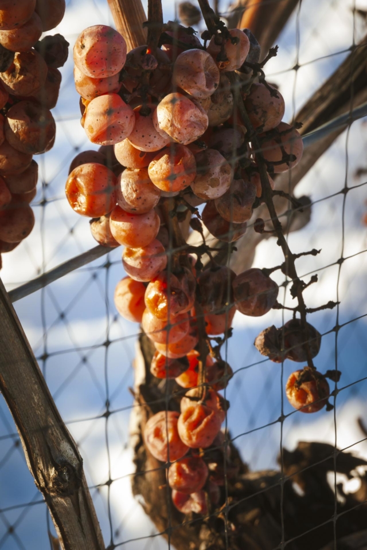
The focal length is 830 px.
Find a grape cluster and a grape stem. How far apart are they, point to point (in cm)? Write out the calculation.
Grape cluster: at (159, 188), depth ~ 22.6 cm
Grape stem: at (273, 212), depth ~ 24.2 cm
Offset in the image plane ~ 3.3 cm
Depth offset = 24.2 - 22.6 = 1.6 cm
Straight-line distance = sqrt(offset in the image plane**2 + depth offset**2) = sqrt(3.3**2 + 1.6**2) = 3.7 cm
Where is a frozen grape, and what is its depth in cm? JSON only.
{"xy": [100, 52], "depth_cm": 20.5}
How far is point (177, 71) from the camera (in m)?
0.21
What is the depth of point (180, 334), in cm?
25.2
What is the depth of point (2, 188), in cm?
24.2
